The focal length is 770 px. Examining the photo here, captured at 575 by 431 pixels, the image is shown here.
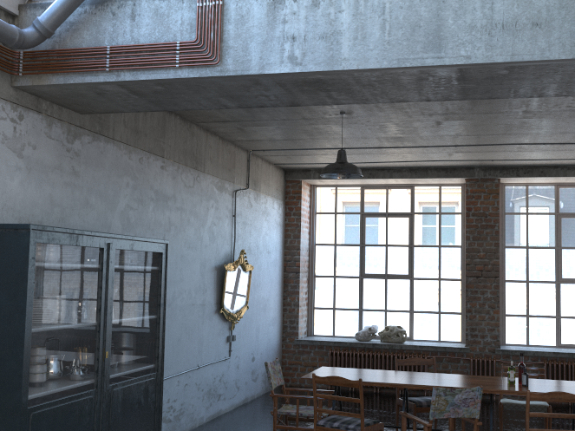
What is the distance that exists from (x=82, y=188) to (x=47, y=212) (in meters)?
0.63

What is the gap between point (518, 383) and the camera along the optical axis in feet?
26.9

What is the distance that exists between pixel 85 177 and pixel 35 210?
874 mm

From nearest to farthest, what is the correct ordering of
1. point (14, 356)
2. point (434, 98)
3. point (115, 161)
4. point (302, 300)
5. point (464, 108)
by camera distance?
point (14, 356)
point (434, 98)
point (115, 161)
point (464, 108)
point (302, 300)

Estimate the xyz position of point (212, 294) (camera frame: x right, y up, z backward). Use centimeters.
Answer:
(-103, -107, -1045)

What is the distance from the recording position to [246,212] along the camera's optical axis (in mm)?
11897

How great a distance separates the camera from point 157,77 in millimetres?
5736

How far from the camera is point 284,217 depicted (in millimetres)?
14008

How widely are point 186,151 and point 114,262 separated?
3.26 meters

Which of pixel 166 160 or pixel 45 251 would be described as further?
pixel 166 160

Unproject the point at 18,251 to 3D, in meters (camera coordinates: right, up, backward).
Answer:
(-1.87, -0.25, -5.32)

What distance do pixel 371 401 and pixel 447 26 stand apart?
27.3 feet

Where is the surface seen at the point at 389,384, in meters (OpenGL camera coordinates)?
(1.06, -1.75, -8.00)

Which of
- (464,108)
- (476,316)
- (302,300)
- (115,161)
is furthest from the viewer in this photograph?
(302,300)

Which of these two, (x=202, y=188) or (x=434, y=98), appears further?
(x=202, y=188)

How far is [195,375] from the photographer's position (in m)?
9.88

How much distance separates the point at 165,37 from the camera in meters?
5.75

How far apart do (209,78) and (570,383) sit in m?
5.27

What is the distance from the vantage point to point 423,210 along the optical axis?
1421cm

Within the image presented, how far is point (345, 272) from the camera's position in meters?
14.5

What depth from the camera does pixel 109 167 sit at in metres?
7.65

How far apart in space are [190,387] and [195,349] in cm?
48

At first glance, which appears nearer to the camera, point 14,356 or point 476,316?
point 14,356
